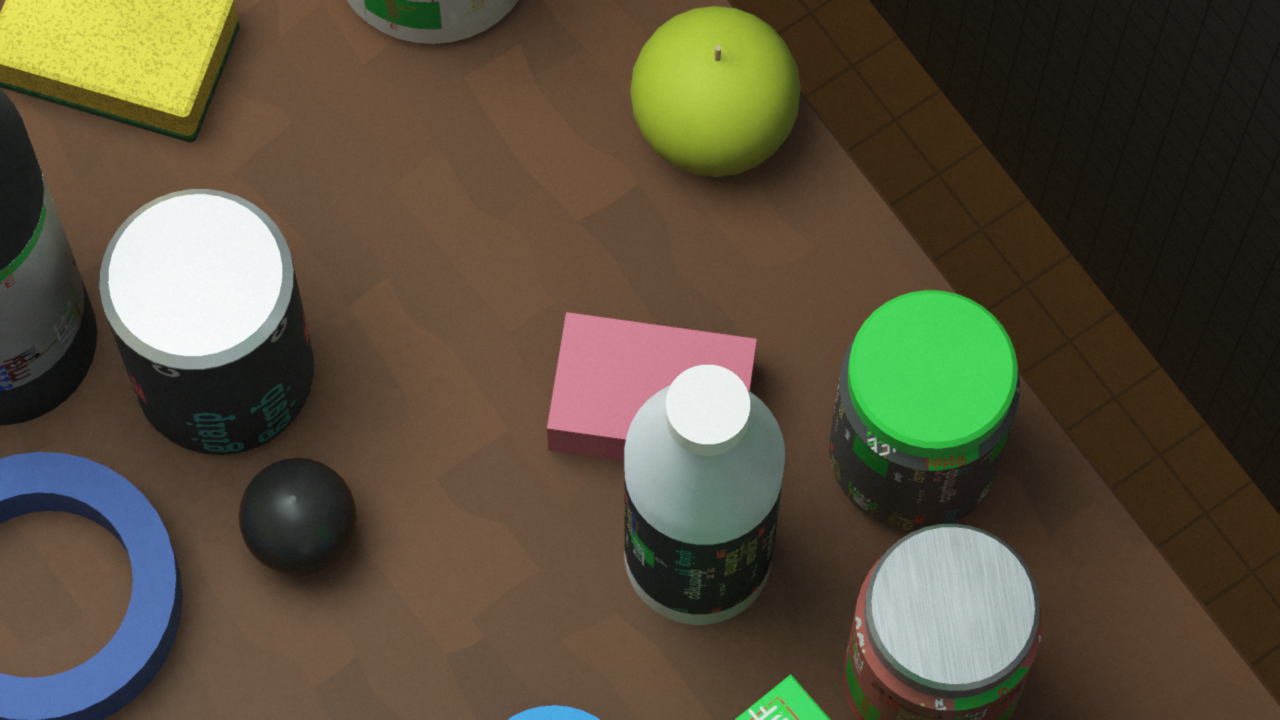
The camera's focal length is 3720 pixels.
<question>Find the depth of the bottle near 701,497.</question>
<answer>Depth: 1.35 meters.</answer>
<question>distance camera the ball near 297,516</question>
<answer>The depth is 1.45 meters.</answer>
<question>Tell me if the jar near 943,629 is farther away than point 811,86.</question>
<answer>No</answer>
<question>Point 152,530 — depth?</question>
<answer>Point 152,530 sits about 1.47 meters away.</answer>
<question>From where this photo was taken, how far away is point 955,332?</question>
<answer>Estimated at 1.42 meters.</answer>
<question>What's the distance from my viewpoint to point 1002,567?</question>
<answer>Depth: 1.38 meters.</answer>
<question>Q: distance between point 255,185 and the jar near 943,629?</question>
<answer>0.37 meters</answer>
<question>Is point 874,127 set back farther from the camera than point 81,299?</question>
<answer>Yes</answer>
